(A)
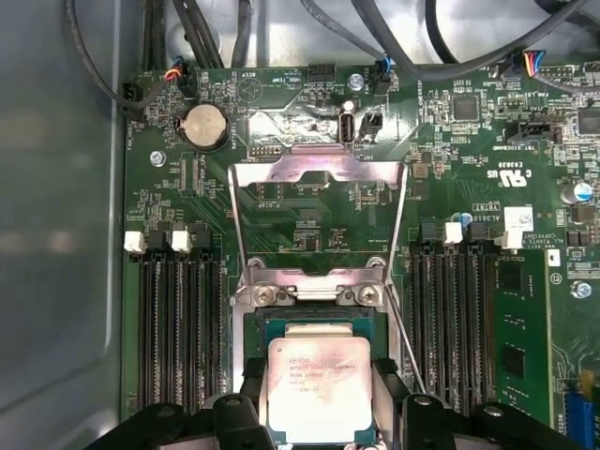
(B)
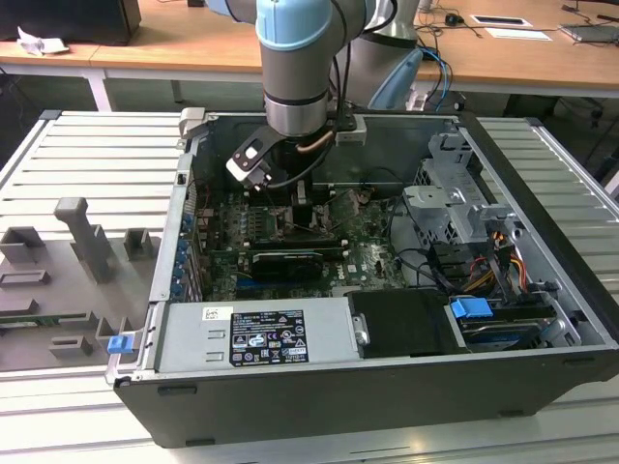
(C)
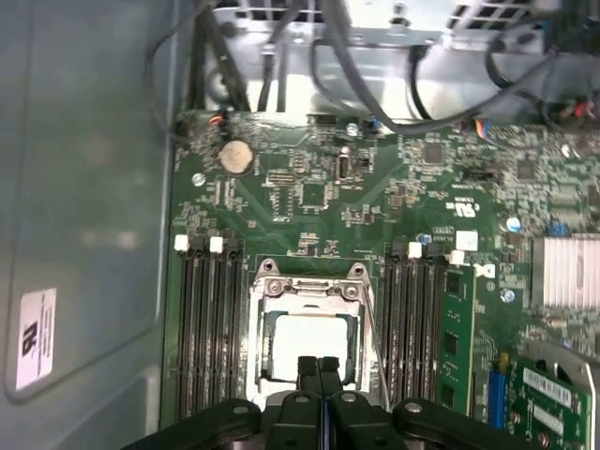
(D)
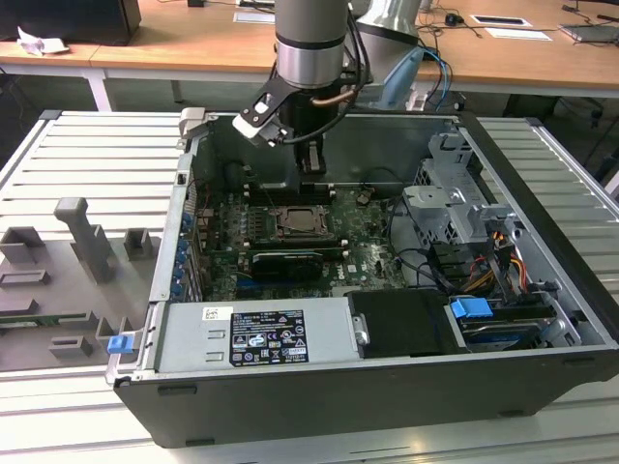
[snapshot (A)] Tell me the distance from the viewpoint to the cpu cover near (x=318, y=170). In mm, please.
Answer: 174 mm
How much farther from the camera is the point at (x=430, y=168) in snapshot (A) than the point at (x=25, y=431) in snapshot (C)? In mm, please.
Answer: 54 mm
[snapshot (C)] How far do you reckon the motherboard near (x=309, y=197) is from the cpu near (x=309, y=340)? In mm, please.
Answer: 87 mm
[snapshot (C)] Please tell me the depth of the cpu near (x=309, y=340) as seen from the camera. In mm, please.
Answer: 221 mm
